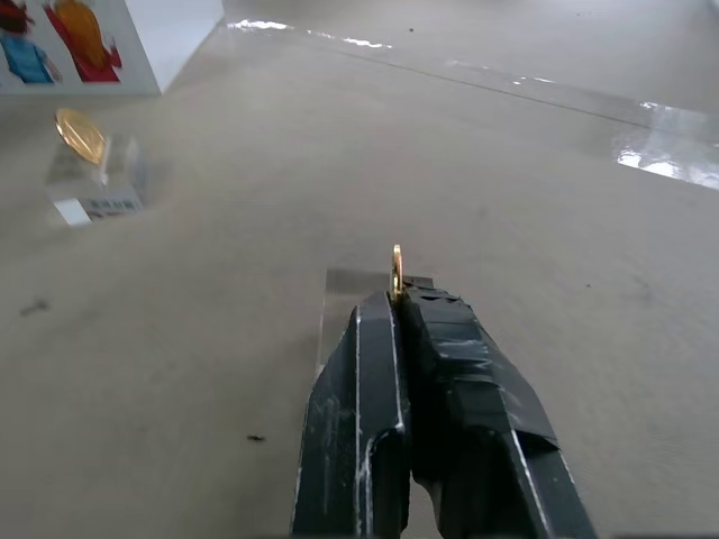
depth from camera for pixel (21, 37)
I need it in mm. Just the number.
225
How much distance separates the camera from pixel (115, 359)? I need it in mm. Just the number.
130
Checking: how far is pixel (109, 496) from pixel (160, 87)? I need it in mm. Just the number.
212
